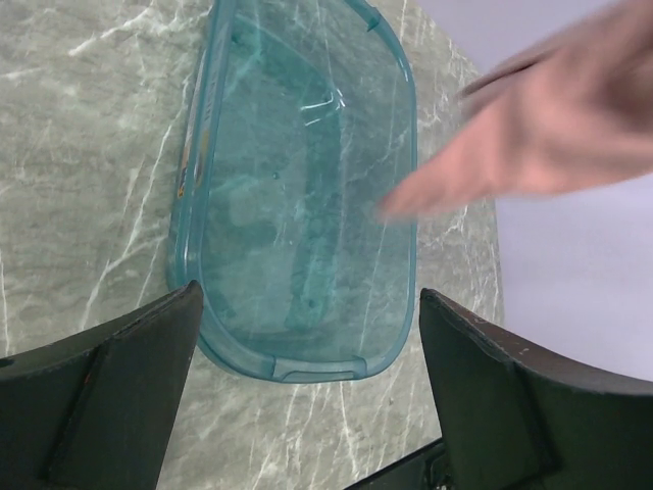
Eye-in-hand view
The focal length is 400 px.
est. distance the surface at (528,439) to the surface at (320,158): 0.404 m
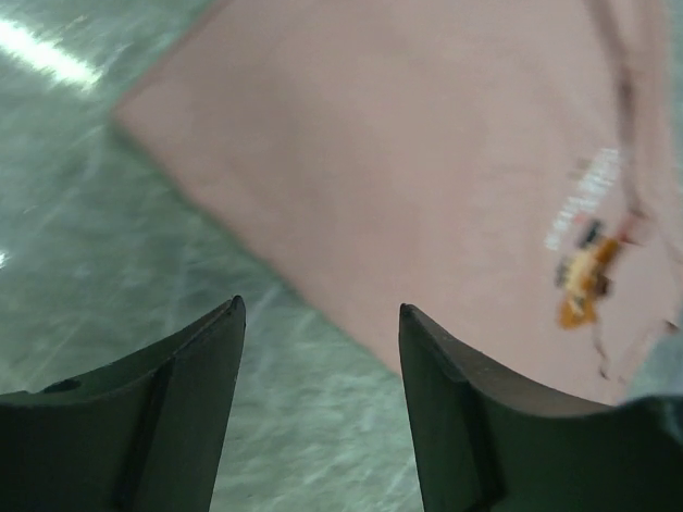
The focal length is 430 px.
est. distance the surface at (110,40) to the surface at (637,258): 0.528 m
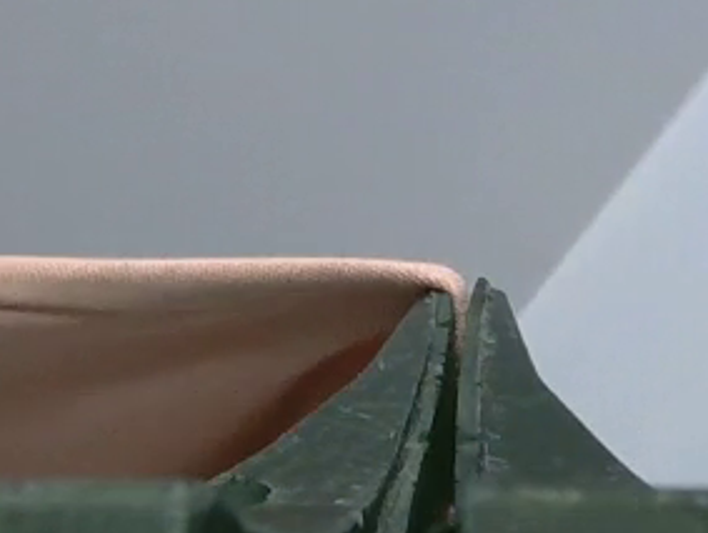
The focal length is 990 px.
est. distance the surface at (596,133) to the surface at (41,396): 0.584 m
